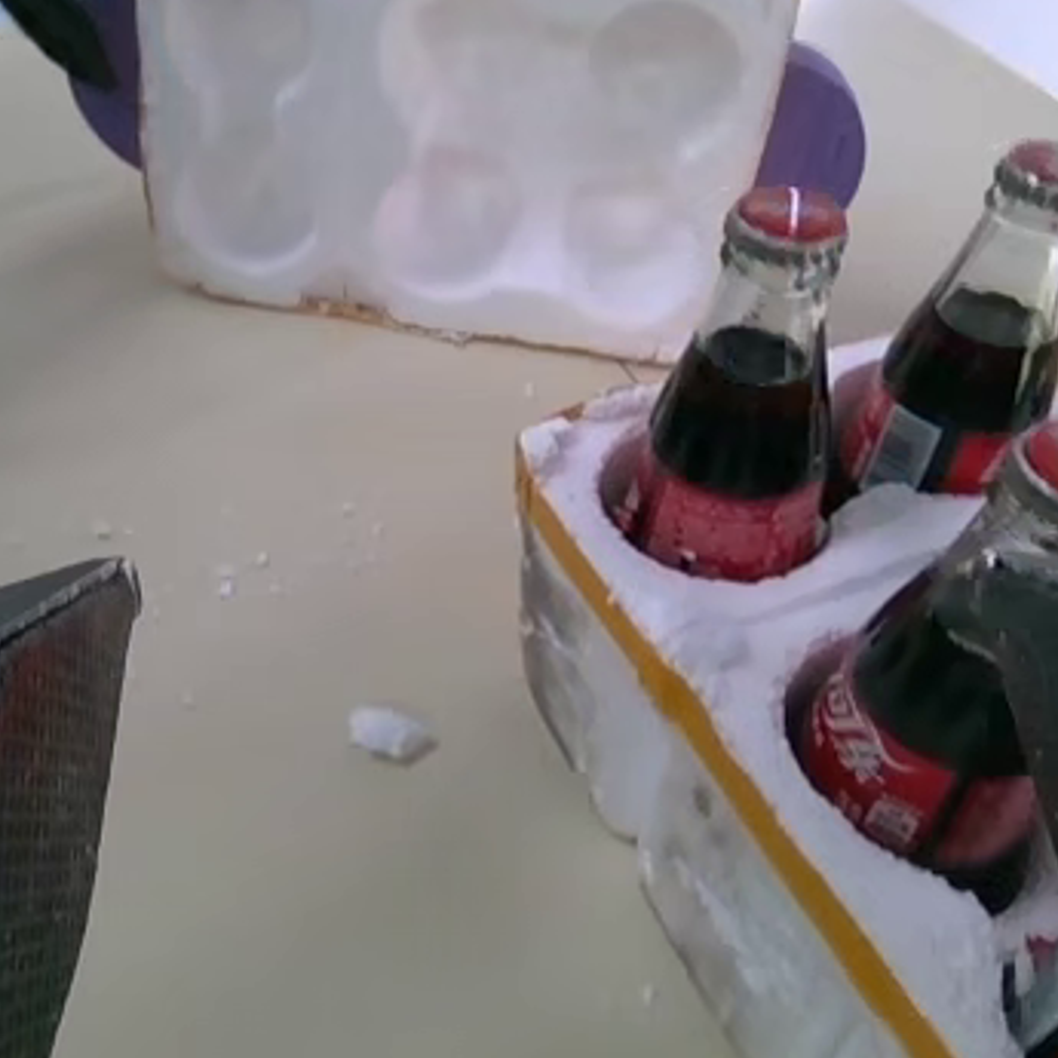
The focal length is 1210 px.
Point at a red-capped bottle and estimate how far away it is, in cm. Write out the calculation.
Pixel: (716, 492)
Edges: (709, 579), (737, 202)
Size in the image = √((737 - 709)² + (579 - 202)²) = 378 px
Real size ≈ 9.8 cm
Depth = focal length × real size / size in the image = 1210 × 9.8 / 378 = 31.4 cm
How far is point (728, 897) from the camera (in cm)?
29.1
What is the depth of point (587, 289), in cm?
51.9
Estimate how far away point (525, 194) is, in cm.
49.8
